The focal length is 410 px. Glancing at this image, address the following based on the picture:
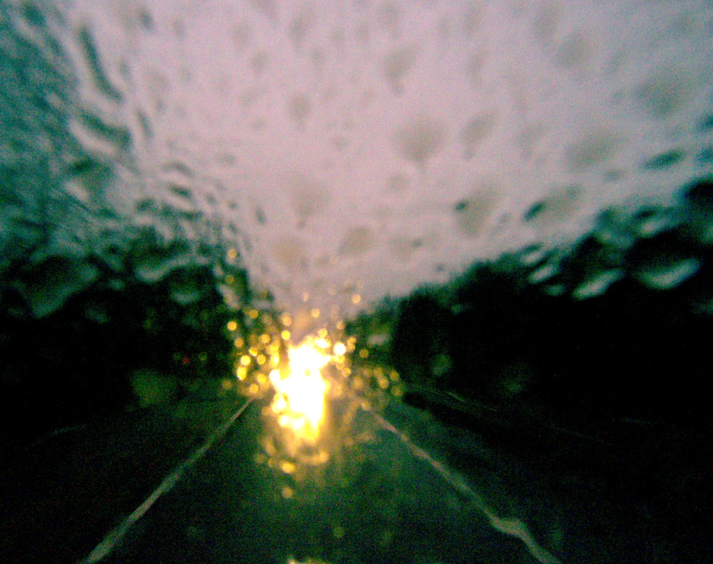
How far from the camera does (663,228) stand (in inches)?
1005

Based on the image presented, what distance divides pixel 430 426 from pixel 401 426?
1.96 ft

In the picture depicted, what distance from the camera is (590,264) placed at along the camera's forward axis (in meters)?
25.2

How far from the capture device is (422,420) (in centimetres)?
973

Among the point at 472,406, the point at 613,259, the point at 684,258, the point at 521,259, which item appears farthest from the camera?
the point at 521,259

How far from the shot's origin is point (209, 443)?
7.08m

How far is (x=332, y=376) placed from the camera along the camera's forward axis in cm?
2526

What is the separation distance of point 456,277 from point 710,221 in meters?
22.6

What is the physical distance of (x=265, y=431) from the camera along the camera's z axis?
8283 mm

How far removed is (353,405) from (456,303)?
34.3m

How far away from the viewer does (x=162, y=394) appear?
17.6 meters

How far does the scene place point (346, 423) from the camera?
9.21m

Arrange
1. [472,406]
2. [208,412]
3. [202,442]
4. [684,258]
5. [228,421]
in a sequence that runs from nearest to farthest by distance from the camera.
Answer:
[202,442], [228,421], [208,412], [472,406], [684,258]

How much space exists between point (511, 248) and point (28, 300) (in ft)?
113

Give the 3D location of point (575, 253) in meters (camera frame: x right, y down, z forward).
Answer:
(11.58, -1.23, 25.00)

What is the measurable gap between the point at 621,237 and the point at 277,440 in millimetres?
24851

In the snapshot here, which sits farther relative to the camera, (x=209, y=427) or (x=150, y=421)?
(x=150, y=421)

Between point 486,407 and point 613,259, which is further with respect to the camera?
point 613,259

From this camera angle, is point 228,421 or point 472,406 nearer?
point 228,421

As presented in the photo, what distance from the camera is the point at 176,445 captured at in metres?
7.17

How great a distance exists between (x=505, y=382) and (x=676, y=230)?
10827 millimetres

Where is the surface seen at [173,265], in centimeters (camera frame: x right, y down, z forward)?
(-1731, -158, 3787)

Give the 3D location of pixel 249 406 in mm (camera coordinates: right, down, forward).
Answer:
(-3349, 3833, 12148)
